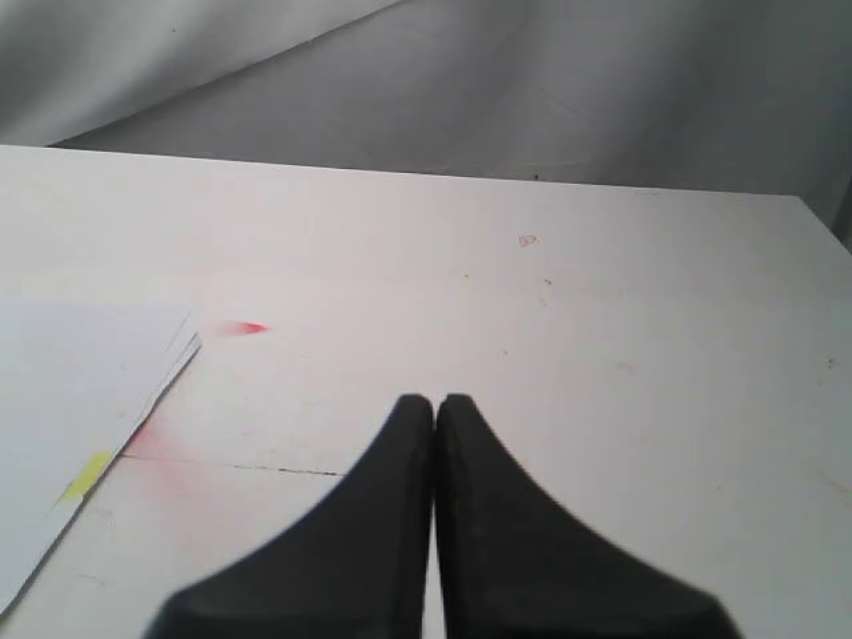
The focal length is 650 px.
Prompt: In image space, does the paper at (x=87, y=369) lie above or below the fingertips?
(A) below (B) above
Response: (B) above

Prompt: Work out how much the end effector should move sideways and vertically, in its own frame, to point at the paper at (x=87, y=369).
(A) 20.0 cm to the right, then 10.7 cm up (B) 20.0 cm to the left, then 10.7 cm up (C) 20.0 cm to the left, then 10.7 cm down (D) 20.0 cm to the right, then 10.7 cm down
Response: (C) 20.0 cm to the left, then 10.7 cm down

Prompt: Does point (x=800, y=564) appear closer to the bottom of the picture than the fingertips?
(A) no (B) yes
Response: (B) yes

